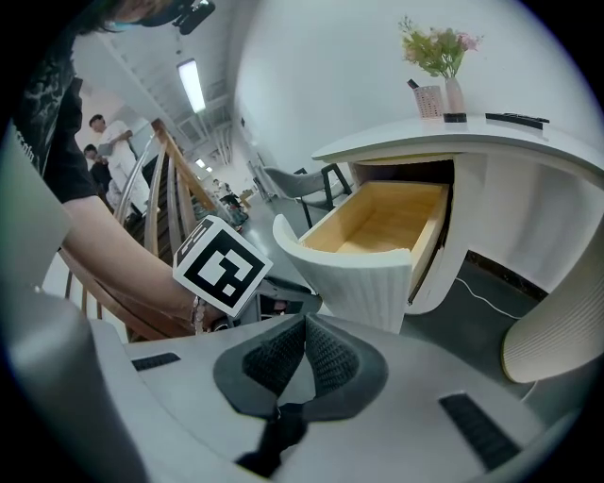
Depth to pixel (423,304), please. Approximately 411 millimeters.
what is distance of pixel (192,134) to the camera Approximately 2608 millimeters.
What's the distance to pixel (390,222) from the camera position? Approximately 349 millimeters.
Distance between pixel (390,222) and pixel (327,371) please Approximately 374 millimeters.
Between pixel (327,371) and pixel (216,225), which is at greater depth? Pixel (216,225).
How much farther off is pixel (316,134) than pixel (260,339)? Approximately 987 millimeters.
